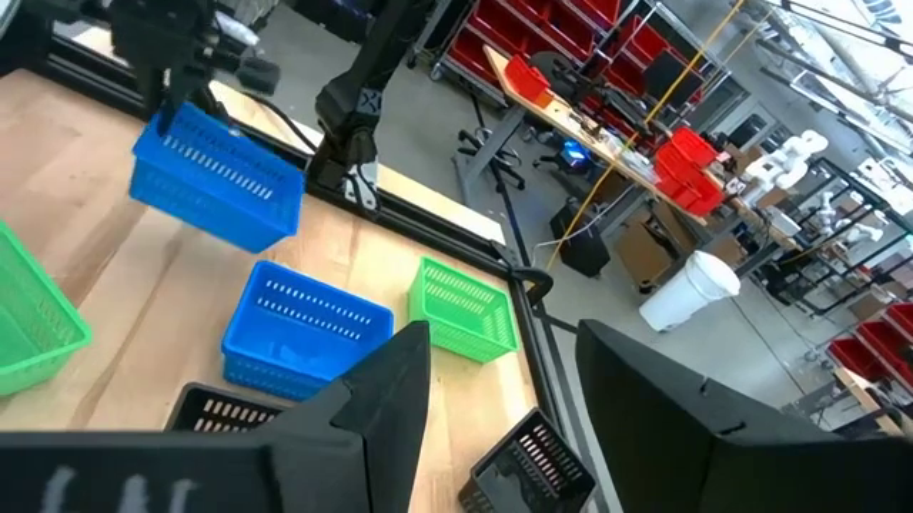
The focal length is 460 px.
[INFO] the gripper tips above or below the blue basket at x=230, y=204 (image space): Below.
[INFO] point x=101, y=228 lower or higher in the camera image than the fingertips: Higher.
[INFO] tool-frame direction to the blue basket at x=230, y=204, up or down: Down.
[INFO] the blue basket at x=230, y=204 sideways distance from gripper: 20.5 cm left.
